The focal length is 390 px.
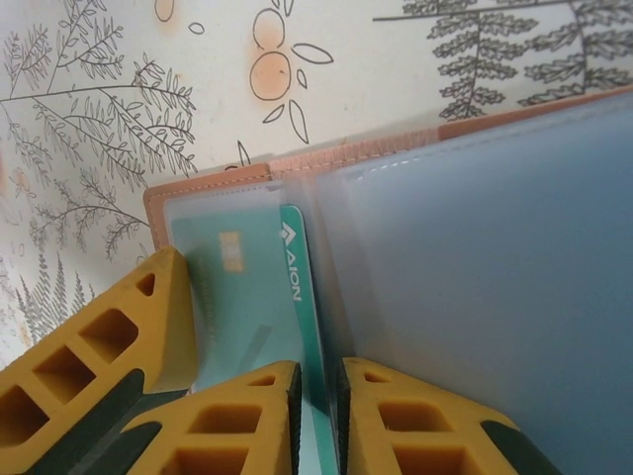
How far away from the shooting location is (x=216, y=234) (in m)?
0.112

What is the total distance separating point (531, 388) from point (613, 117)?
4.7 cm

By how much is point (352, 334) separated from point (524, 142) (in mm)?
55

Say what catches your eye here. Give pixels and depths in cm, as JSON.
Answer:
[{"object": "teal credit card", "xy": [293, 287], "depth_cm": 9.8}]

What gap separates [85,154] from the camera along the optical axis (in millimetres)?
152

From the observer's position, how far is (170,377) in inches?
3.77

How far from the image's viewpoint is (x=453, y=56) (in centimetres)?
6.8

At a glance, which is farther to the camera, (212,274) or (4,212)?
(4,212)

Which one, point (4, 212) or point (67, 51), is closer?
point (67, 51)

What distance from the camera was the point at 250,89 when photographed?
0.316 ft

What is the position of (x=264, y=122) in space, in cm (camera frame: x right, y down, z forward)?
(-1.3, -2.8, 9.6)

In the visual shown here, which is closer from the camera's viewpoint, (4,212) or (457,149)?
(457,149)

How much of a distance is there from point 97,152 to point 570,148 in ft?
0.496

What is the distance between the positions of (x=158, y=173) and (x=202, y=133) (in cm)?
2.7

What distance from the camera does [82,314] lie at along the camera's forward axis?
9.2cm

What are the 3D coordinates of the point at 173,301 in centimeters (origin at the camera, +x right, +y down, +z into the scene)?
(-3.8, 1.7, 10.2)

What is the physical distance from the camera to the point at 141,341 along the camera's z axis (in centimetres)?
9.2

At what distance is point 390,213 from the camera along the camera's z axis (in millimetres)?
80
